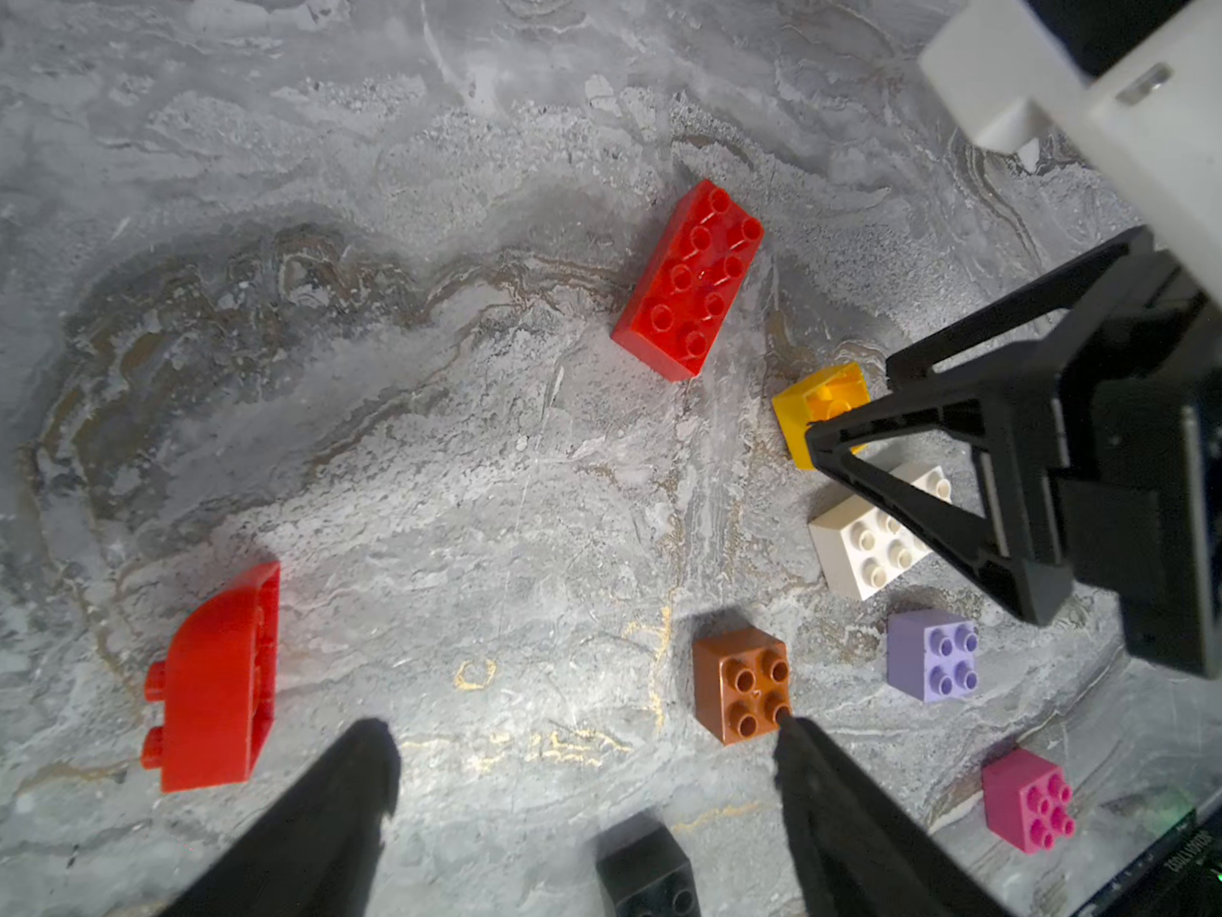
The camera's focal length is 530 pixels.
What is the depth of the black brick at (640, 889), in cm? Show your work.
Real span ≈ 3.4 cm
Edges: (605, 898), (693, 878)
Span in the image = √((693 - 605)² + (898 - 878)²) = 90 px
Depth = focal length × real span / span in the image = 530 × 3.4 / 90 = 20.0 cm
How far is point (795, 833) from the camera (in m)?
0.094
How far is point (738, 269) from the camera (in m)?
0.197
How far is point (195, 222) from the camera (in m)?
0.159
